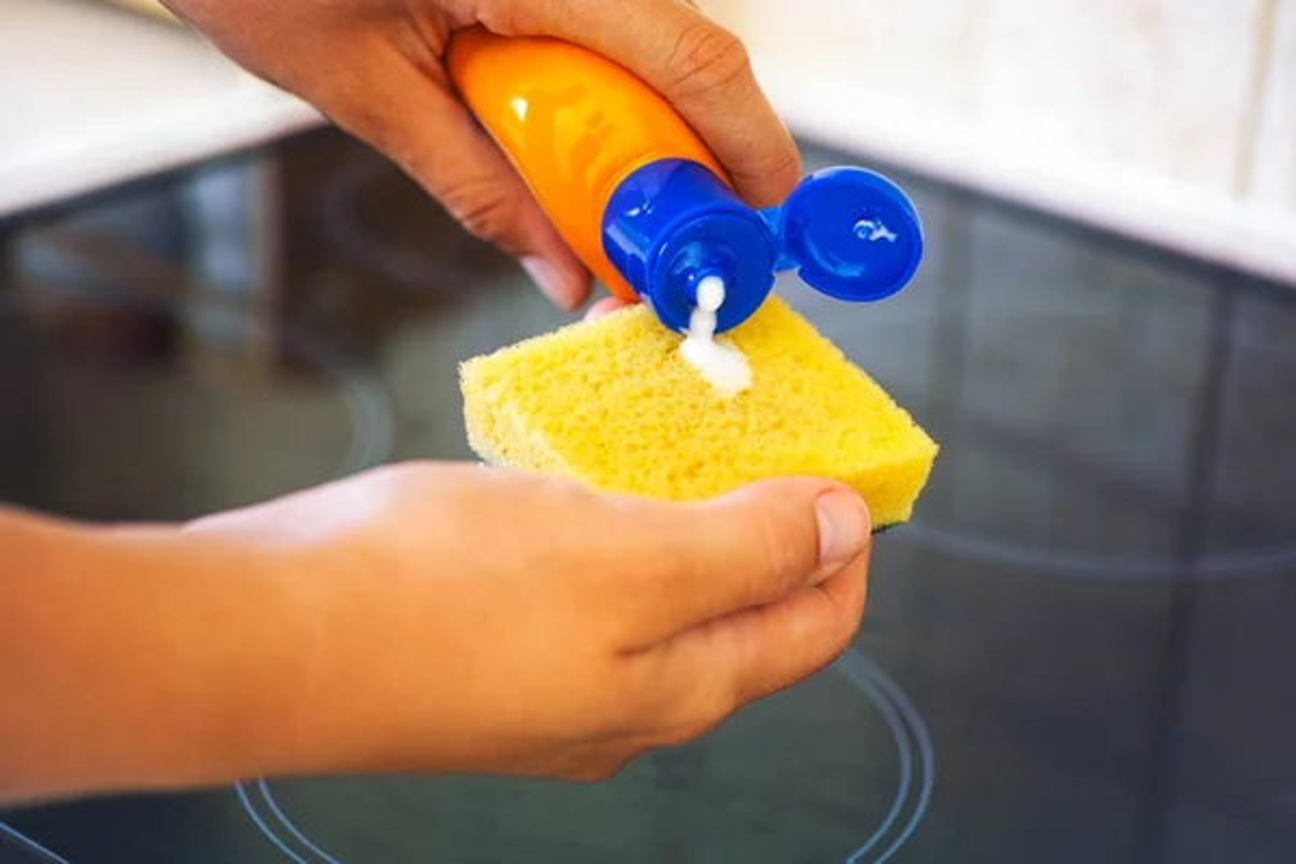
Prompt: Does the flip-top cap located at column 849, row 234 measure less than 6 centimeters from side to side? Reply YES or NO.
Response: YES.

